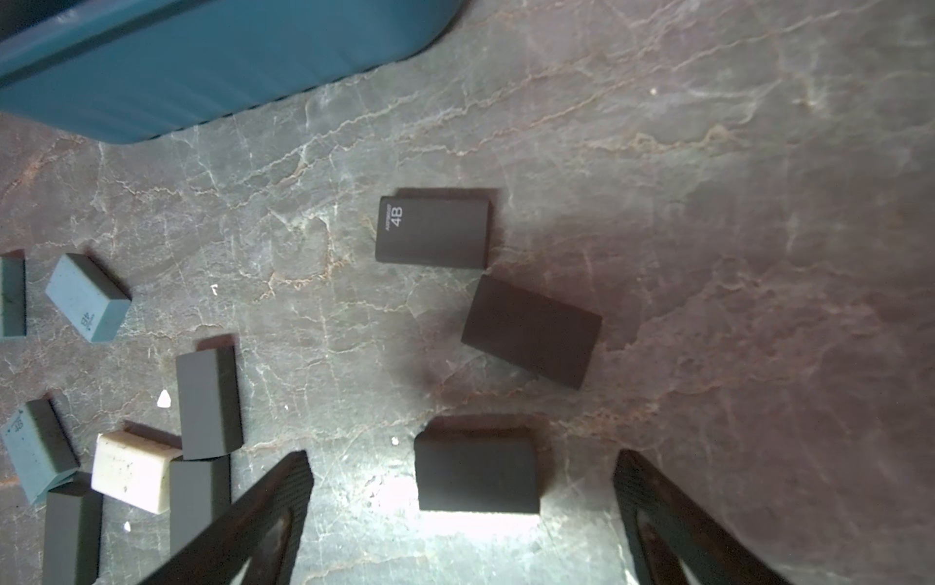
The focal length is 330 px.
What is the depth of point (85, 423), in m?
0.177
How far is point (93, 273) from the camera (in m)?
0.173
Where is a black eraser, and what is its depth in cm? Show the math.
Position in the image: (475, 471)
Edge pixels: (414, 467), (539, 471)
Size in the image = √((539 − 414)² + (471 − 467)²) = 125 px
Actual size ≈ 4.5 cm
Distance = focal length × actual size ÷ size in the image = 330 × 4.5 ÷ 125 = 11.9 cm
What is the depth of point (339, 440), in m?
0.141
